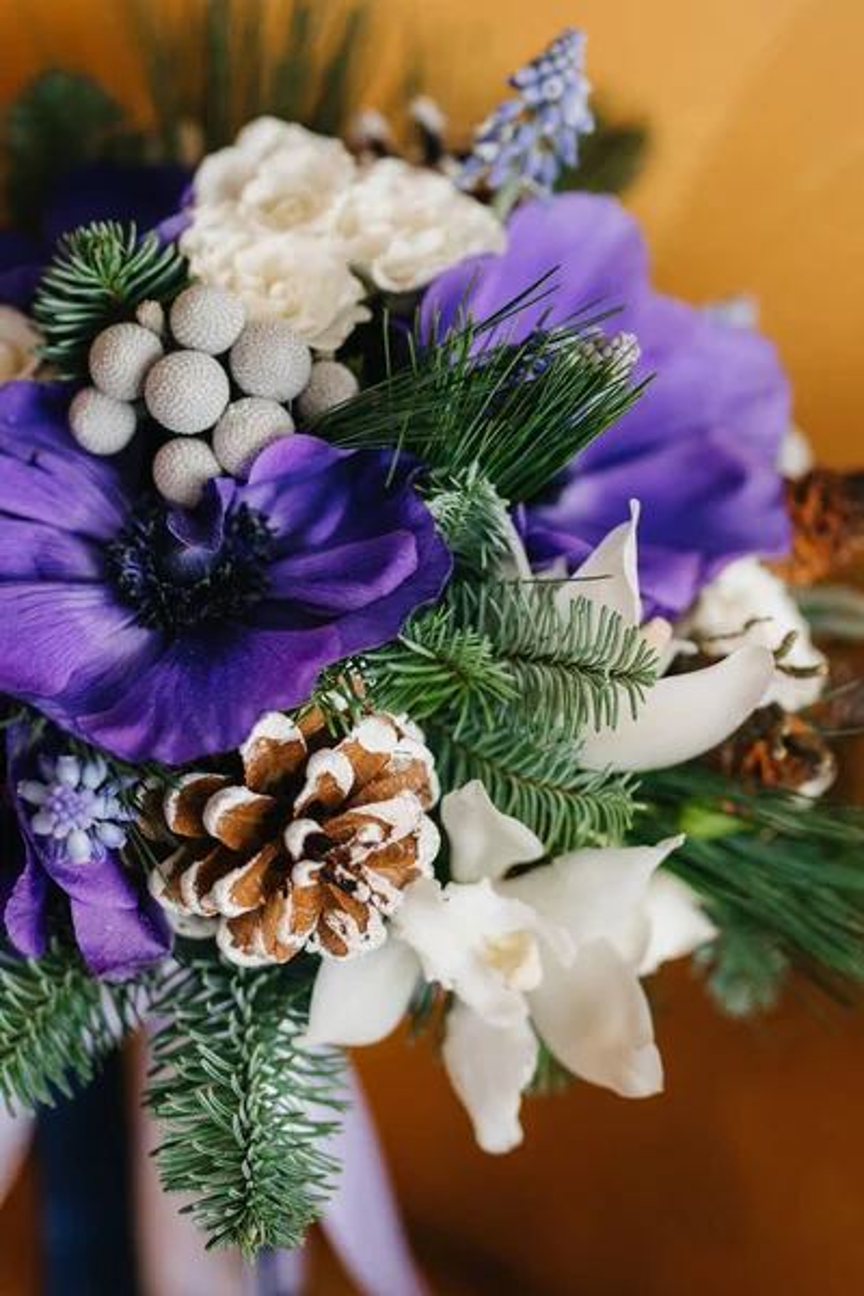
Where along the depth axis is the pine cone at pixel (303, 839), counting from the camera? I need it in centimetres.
Maybe 27.4 cm.
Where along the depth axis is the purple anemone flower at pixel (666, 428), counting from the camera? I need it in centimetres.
Maybe 33.9 cm.
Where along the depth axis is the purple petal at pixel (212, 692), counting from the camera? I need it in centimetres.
Maybe 26.8 cm.
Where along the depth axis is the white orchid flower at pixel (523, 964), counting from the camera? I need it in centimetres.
Maybe 29.5 cm.
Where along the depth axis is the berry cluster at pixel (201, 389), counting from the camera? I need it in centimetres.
Maybe 27.8 cm.
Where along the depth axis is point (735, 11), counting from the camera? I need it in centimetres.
Maybe 44.3 cm.
